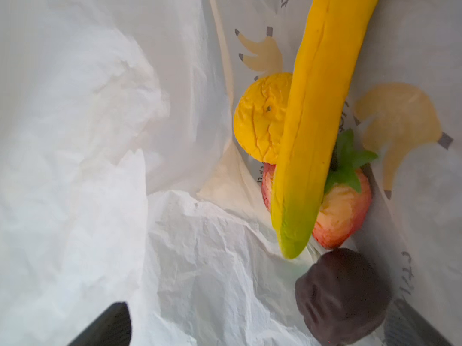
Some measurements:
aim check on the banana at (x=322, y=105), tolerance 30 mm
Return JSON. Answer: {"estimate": false}
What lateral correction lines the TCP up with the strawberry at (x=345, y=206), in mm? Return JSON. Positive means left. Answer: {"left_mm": -59}
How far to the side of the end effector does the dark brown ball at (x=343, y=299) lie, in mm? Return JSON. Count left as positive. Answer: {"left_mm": -59}
